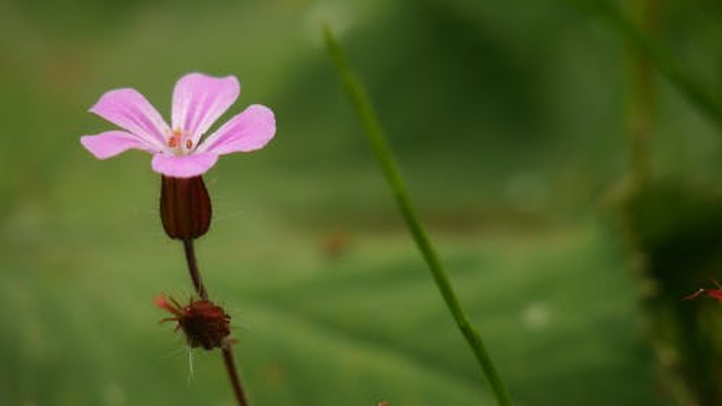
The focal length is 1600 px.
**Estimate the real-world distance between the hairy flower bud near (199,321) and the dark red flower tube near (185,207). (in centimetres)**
1 centimetre

